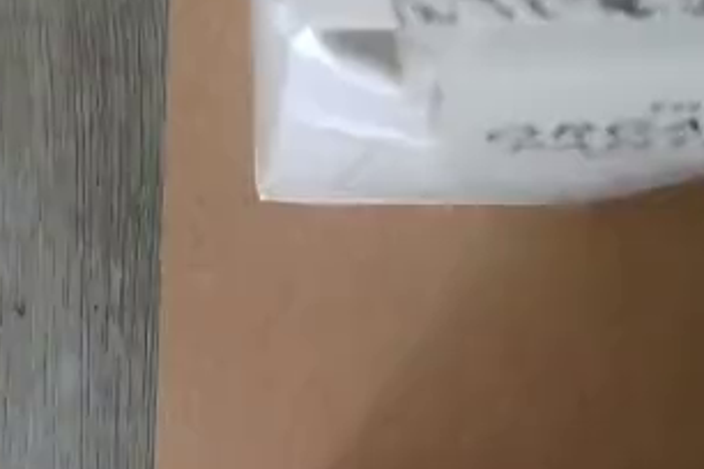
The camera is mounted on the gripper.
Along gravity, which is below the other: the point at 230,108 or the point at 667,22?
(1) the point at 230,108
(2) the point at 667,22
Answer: 1
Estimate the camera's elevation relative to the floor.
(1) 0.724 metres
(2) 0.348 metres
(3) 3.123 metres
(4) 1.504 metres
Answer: 2
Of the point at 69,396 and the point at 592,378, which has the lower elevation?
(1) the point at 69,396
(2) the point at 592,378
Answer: 1
